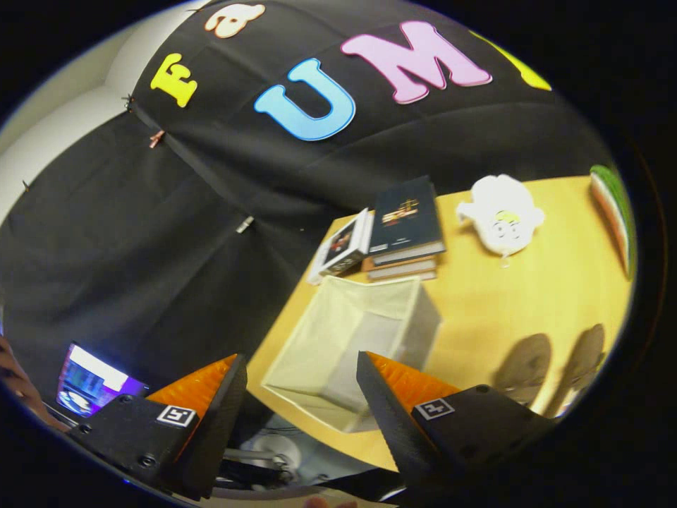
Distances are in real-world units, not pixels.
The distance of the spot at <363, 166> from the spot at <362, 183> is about 8 cm.
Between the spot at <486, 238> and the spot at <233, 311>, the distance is 106 cm.
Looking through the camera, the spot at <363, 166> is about 79 cm away.
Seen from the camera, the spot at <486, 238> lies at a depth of 40 cm.
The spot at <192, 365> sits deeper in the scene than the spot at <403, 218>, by 25 cm.
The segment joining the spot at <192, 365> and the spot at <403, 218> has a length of 108 cm.
